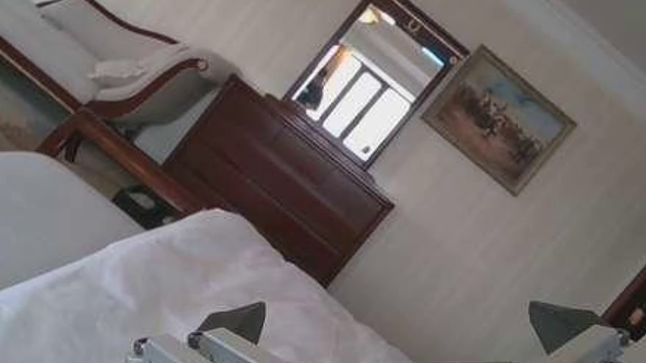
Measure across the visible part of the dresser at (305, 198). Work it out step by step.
True size: about 114.6 cm
Edge pixels: (202, 118), (362, 243)
Size in pixels = sqrt((362 - 202)^2 + (243 - 118)^2) = 203 px
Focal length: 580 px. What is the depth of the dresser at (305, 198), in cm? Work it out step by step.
Depth = focal length * true size / size in pixels = 580 * 114.6 / 203 = 327.4 cm
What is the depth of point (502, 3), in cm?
367.2
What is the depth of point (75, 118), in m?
1.734
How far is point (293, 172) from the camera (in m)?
3.280
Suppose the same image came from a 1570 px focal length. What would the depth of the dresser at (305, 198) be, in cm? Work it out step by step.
Depth = focal length * true size / size in pixels = 1570 * 114.6 / 203 = 886.3 cm
